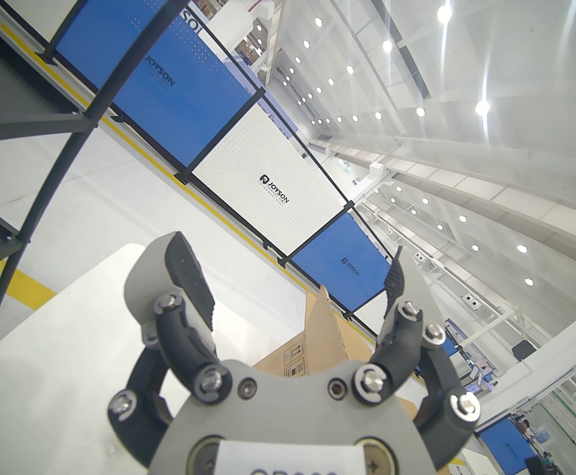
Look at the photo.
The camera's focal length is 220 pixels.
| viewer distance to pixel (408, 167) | 9.96m |
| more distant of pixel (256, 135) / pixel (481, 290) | Pixel (481, 290) |
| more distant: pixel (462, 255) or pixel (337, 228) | Pixel (462, 255) |
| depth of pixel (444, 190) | 9.00m |
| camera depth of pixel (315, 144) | 9.88m |
